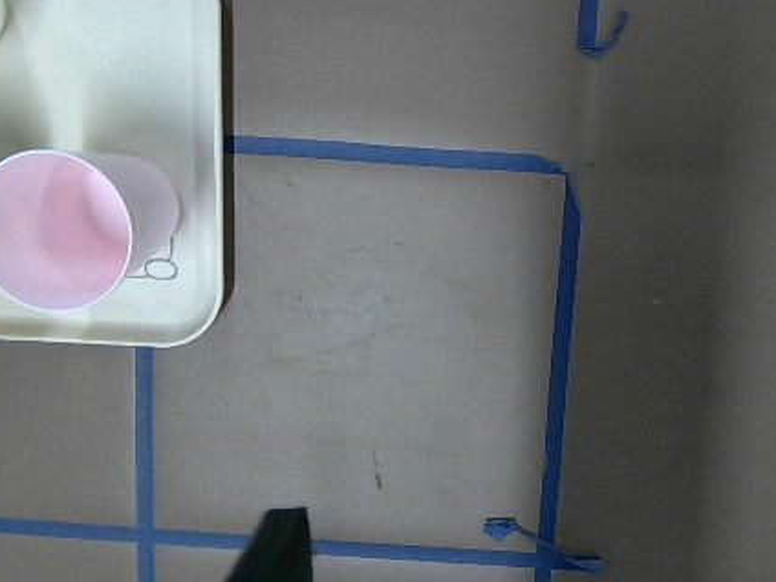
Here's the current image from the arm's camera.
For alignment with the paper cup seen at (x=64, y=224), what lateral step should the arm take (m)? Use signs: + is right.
-0.25
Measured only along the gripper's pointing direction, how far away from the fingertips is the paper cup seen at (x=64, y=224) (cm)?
30
